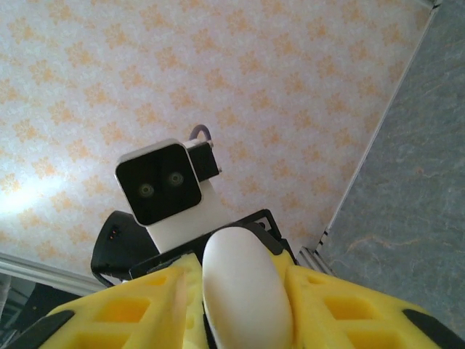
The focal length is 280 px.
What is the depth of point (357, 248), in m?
0.598
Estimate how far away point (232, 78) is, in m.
0.699
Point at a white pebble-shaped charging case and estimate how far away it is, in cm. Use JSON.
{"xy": [245, 309], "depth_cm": 7.3}
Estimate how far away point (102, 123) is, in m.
0.685
